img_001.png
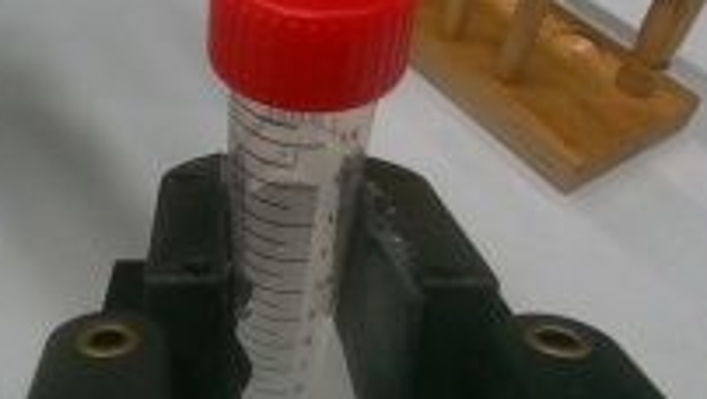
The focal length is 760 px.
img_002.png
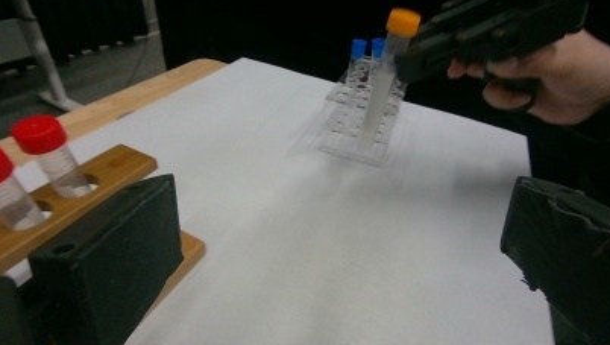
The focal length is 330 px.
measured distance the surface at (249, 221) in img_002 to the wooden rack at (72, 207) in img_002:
14.6cm.
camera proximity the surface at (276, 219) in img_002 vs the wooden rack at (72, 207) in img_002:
The wooden rack at (72, 207) in img_002.
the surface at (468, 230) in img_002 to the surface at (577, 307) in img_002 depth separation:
25.6cm.
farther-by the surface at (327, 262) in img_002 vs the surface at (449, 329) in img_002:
3.8cm.
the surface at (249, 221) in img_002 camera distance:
30.8cm.
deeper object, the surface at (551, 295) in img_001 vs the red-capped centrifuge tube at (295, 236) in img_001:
The surface at (551, 295) in img_001.
